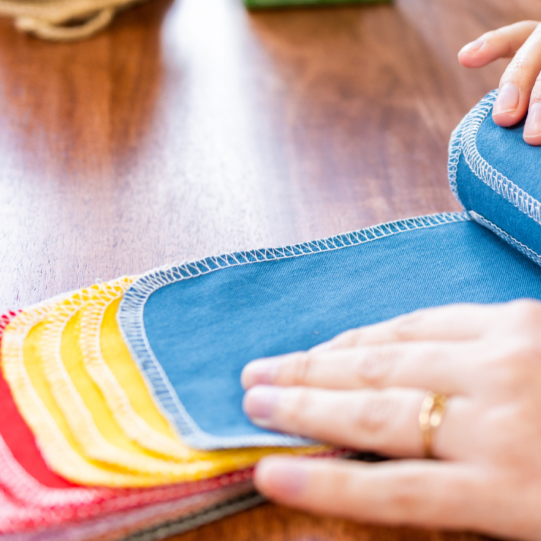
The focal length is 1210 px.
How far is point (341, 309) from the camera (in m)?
0.454
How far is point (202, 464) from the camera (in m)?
0.392
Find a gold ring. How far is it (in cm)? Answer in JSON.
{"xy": [431, 420], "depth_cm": 38.4}
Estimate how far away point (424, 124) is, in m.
0.608
